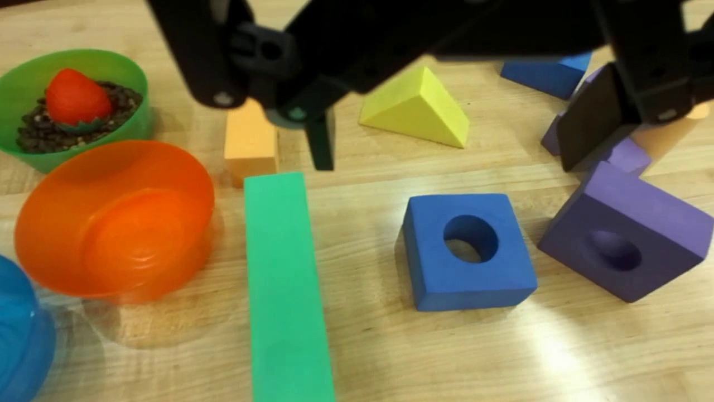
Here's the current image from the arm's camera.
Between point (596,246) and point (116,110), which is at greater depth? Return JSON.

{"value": "point (116,110)"}

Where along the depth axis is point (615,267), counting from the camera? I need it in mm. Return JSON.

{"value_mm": 303}

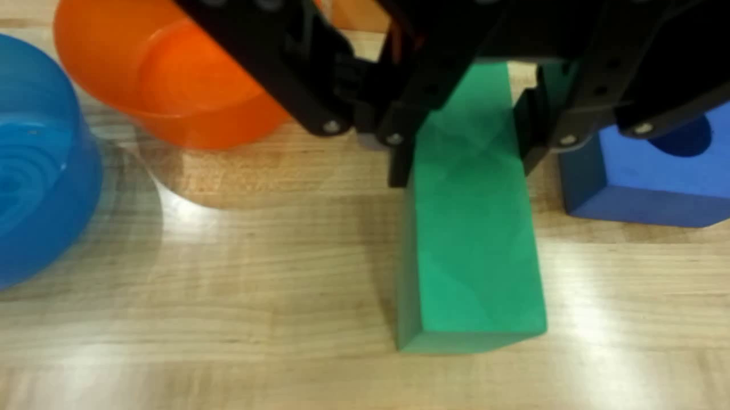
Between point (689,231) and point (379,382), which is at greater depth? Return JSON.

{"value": "point (689,231)"}

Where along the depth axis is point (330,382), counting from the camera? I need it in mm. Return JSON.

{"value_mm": 192}

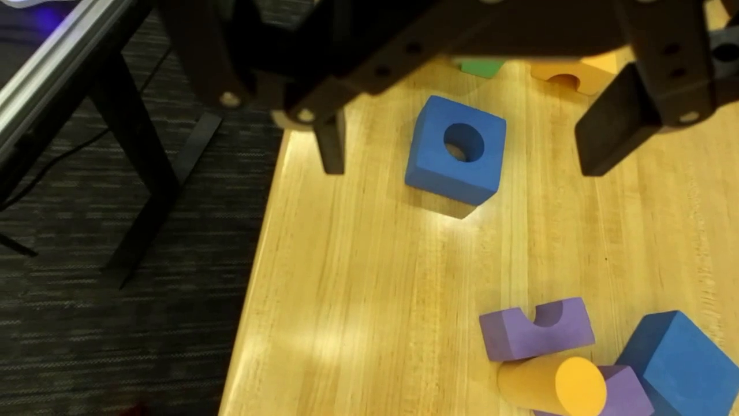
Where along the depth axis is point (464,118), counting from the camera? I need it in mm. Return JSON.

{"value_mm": 347}

